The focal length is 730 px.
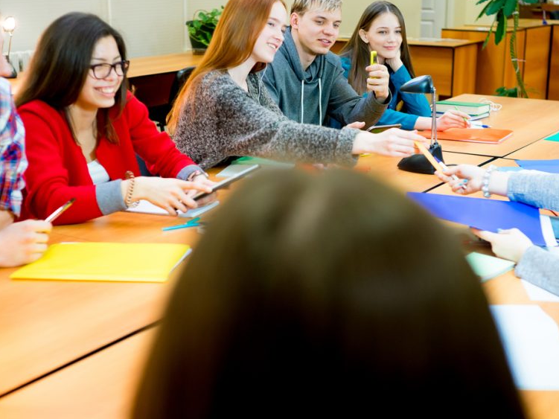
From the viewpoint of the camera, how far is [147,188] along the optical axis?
1.91 m

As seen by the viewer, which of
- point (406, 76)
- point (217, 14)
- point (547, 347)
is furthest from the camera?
point (217, 14)

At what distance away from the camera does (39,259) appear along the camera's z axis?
5.42 feet

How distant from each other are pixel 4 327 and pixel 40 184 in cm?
60

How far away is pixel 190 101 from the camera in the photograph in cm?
244

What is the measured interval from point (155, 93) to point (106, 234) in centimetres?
289

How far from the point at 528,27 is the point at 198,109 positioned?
450 centimetres

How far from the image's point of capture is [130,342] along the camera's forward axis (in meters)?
1.29

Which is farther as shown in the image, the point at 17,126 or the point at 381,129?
the point at 381,129

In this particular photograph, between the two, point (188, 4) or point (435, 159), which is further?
point (188, 4)

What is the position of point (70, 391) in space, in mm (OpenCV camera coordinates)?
(-319, 277, 1135)

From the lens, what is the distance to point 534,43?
20.2 feet

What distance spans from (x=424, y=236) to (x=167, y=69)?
14.4ft

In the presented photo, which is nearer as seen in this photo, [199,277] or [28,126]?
[199,277]

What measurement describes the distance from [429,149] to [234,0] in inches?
32.3

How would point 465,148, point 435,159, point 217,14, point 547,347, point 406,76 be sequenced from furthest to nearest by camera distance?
point 217,14 > point 406,76 > point 465,148 > point 435,159 > point 547,347

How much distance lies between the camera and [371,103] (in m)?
3.01

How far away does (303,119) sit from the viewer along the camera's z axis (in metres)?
3.10

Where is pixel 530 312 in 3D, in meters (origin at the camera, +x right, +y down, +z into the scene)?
(0.48, 0.20, 1.37)

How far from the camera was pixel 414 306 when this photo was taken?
12.9 inches

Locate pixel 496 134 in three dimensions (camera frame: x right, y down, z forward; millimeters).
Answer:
(878, -305, 2939)

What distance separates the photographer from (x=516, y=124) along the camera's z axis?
3216 millimetres

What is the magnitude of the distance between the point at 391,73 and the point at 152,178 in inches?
75.3
